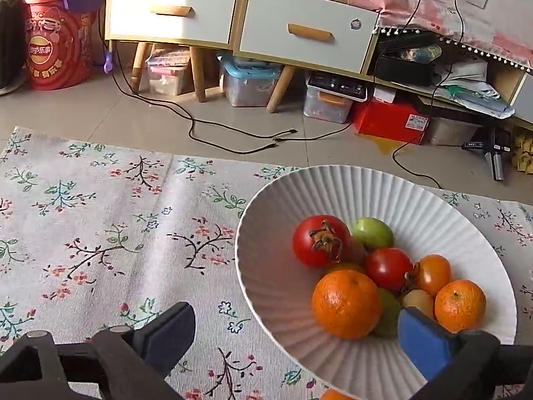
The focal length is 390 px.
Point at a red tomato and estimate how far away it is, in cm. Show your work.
Pixel: (321, 240)
Opposite edges: (292, 241), (349, 241)
Apparent span = 349 - 292 = 57 px
Actual span ≈ 3.7 cm
Depth = focal length · actual span / apparent span = 390 · 3.7 / 57 = 25.3 cm
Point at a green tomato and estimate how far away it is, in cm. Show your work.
Pixel: (386, 329)
Opposite edges: (383, 337), (391, 293)
Apparent span = √((391 - 383)² + (337 - 293)²) = 45 px
Actual span ≈ 3.0 cm
Depth = focal length · actual span / apparent span = 390 · 3.0 / 45 = 26.0 cm
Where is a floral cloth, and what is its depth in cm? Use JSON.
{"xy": [71, 240], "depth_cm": 25.4}
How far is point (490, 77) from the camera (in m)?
1.167
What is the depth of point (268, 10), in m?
0.916
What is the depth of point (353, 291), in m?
0.215
